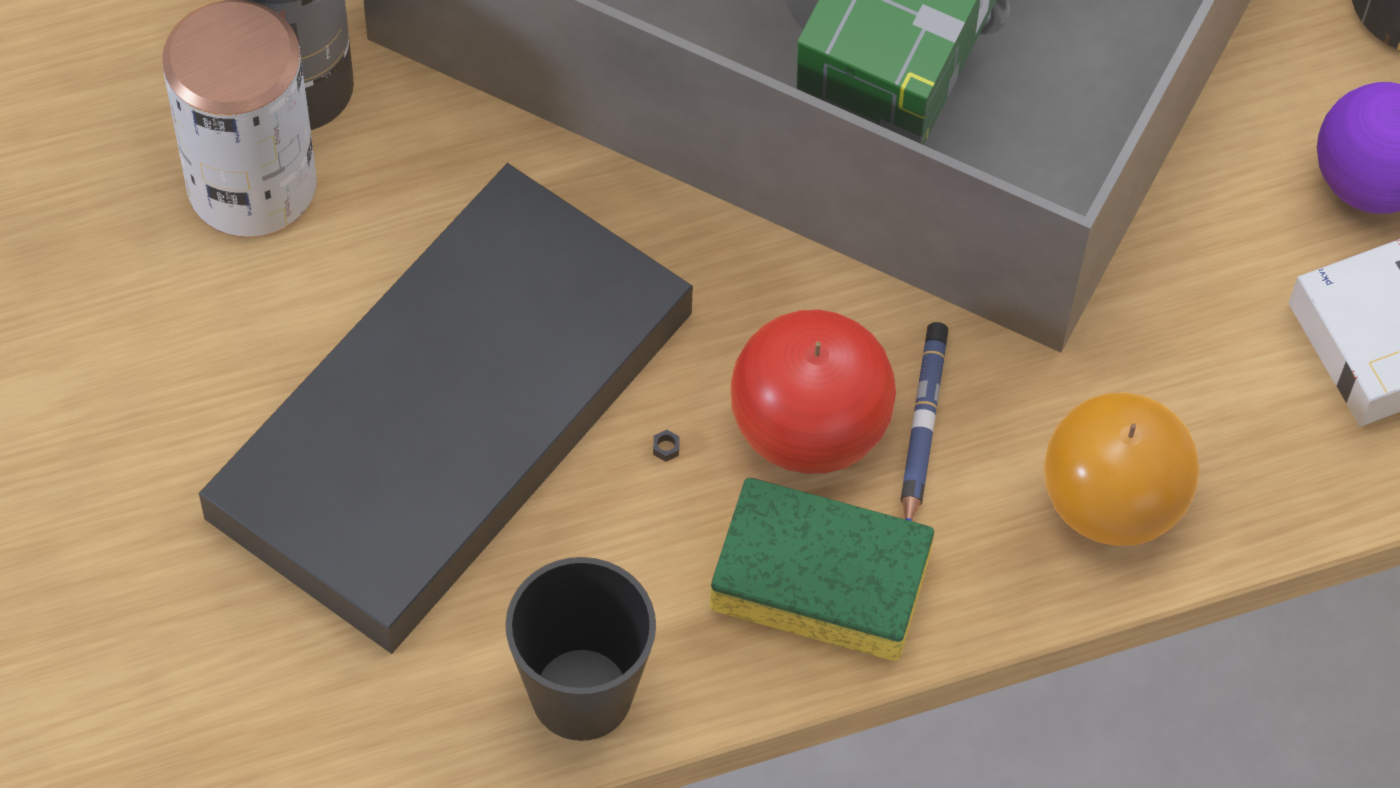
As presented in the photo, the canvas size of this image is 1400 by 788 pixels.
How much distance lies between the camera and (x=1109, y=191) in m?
1.671

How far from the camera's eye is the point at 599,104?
5.860ft

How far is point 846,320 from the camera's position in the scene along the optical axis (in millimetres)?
1699

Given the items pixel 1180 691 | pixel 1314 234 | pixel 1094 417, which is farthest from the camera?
pixel 1180 691

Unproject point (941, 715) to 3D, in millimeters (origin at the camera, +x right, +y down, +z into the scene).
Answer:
(164, 218, 2393)

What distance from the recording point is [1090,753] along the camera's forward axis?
2.382 m

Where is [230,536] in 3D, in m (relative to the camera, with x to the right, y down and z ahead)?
(-0.227, 0.069, 1.703)

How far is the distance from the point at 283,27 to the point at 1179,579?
509 millimetres

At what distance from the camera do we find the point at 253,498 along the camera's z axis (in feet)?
5.522

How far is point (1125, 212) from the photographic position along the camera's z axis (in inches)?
69.38

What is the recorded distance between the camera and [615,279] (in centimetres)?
174.6

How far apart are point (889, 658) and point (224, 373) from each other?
1.182 ft

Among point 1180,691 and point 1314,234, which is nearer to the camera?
point 1314,234

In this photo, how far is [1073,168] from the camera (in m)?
1.815

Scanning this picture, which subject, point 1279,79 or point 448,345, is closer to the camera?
point 448,345

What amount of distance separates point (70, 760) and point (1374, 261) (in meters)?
0.685

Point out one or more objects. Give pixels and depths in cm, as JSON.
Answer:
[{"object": "cup", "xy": [581, 644], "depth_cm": 167.3}, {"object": "box", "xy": [447, 406], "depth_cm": 171.0}]

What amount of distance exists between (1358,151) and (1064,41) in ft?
0.581
